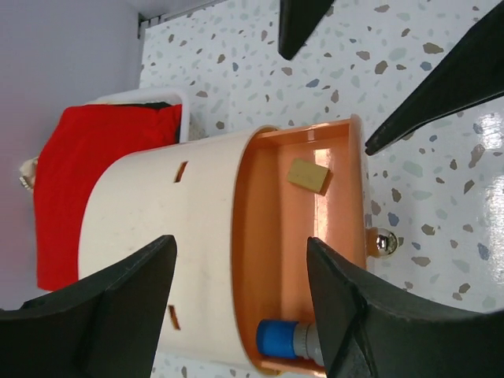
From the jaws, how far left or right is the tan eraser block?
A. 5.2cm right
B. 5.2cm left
A
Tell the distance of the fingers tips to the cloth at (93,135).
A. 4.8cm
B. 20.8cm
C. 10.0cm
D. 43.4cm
D
